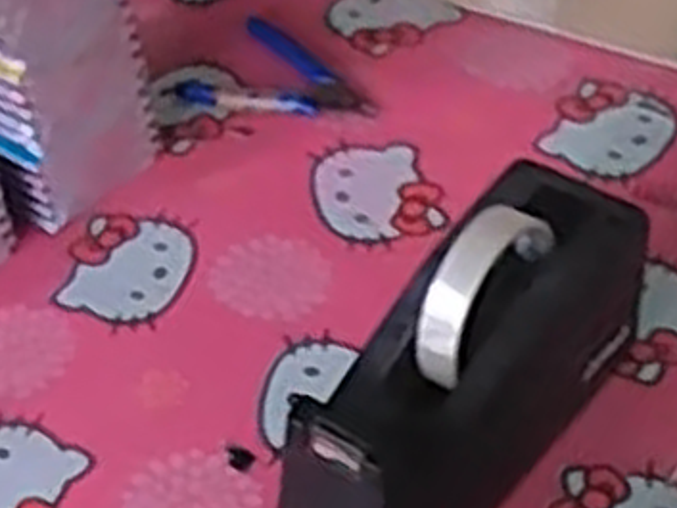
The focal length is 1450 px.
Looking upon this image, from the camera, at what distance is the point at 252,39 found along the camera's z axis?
0.975 meters

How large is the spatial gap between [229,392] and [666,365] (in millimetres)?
224

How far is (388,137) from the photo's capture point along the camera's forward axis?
34.82 inches

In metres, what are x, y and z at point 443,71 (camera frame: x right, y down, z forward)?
(0.066, -0.114, 0.924)

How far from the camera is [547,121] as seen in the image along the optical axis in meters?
0.888

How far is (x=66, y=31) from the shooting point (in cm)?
79.6

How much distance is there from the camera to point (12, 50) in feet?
2.524

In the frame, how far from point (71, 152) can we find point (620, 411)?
338mm

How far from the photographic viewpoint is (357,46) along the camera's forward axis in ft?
3.148

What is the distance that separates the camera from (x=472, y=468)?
2.131 feet

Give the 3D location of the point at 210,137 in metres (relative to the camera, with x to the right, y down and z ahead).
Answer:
(-0.079, -0.071, 0.895)

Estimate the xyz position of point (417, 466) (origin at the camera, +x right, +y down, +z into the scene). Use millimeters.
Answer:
(34, 91, 615)

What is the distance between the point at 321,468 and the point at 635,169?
33.5 centimetres

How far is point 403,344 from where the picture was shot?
2.134 feet

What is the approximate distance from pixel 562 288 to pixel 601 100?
0.266 meters

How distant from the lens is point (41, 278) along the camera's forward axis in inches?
32.05

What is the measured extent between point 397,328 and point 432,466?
0.067 metres
